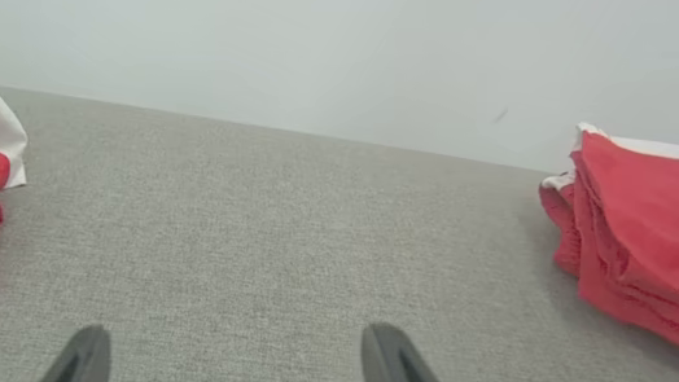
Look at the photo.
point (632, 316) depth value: 0.302 metres.
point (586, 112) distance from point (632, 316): 0.447 metres.
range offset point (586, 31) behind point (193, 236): 0.383 metres.
